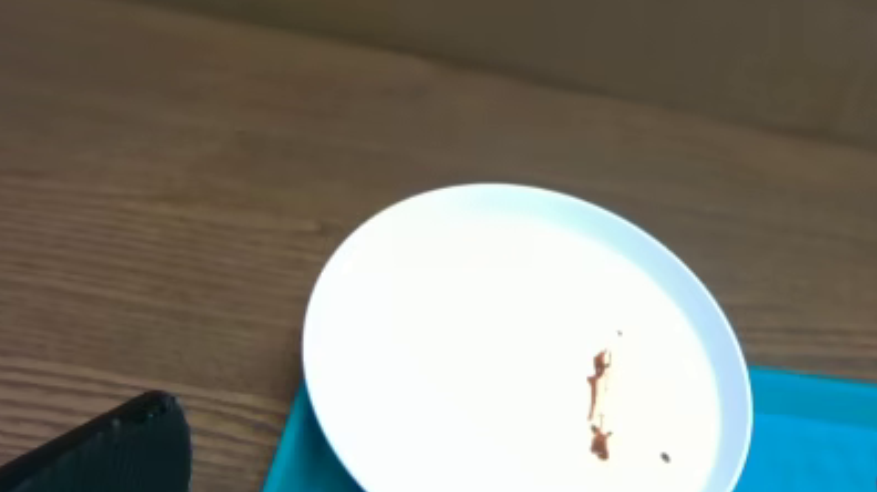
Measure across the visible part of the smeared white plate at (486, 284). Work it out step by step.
Real size ≈ 18.1 cm
Edges: (306, 377), (747, 377)
Size in pixels = 747 - 306 = 441 px
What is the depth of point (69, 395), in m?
0.270
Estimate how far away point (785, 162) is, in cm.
58.0
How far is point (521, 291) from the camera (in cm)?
34.1
